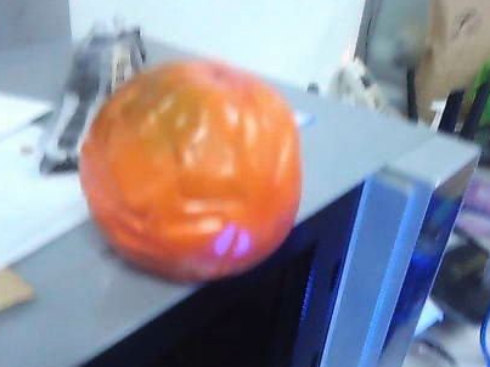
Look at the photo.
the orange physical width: 0.07 metres.
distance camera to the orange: 0.16 metres.
